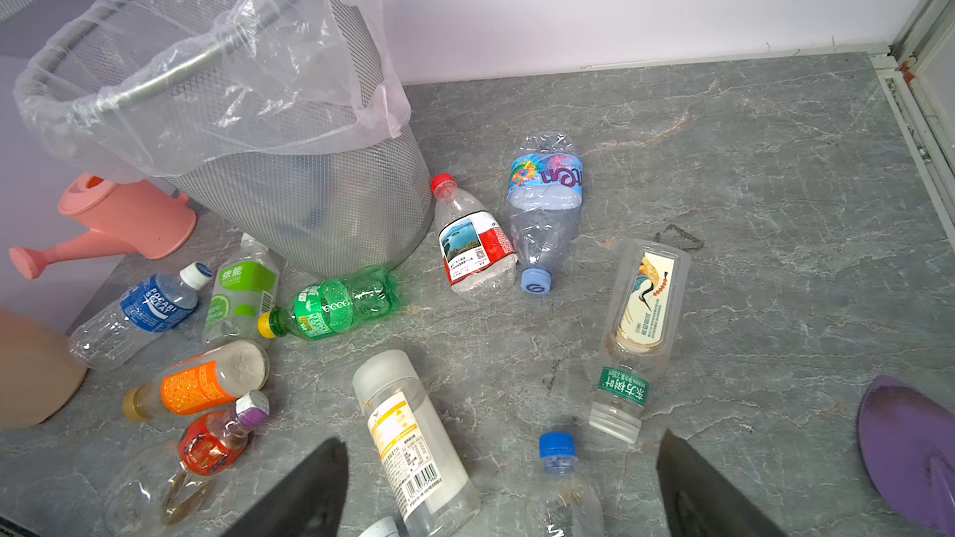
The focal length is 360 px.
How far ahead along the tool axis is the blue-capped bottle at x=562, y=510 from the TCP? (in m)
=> 0.096
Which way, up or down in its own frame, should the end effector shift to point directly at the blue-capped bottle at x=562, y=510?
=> down
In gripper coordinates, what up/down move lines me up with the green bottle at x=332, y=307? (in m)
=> 0.132 down
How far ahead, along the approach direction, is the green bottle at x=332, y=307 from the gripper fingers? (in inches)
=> 10.4
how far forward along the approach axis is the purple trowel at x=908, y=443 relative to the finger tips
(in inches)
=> 4.7
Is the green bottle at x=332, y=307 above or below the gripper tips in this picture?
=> above
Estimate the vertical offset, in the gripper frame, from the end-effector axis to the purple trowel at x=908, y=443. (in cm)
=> 14.7 down
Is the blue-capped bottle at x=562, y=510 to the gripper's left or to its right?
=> right
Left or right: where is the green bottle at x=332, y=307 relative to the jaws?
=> left
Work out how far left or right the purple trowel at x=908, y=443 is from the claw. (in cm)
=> 30.3 to the right
